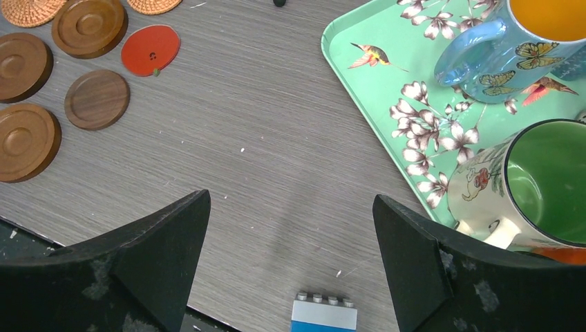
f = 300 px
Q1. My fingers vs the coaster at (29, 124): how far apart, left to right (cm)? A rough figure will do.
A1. left by 35 cm

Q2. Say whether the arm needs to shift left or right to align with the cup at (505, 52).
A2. right

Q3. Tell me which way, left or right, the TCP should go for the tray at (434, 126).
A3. right

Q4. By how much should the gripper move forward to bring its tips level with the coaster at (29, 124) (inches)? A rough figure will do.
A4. 8 in

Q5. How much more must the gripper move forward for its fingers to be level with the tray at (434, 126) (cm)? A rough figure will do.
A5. 19 cm

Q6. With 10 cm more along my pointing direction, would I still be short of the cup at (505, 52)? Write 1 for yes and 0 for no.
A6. 1

